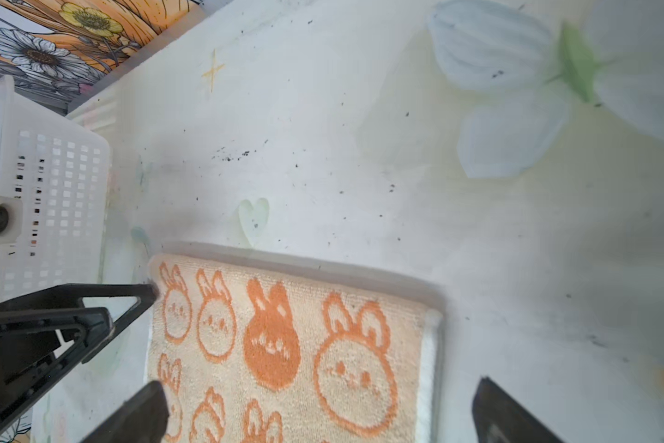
(1) What is the lateral distance, with direction, from the gripper tips to the white perforated basket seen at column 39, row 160?
Solution: Estimate: 28.6 cm left.
(2) Compute the depth of the white perforated basket in camera coordinates.
Solution: Its depth is about 32.3 cm.
(3) Quick one: lateral offset from the jaws to the bunny towel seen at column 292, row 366?
Solution: Maybe 1.5 cm left.
(4) Robot self-check: advance 5 cm in gripper direction; still short of the bunny towel? (Y/N)
Solution: Y.
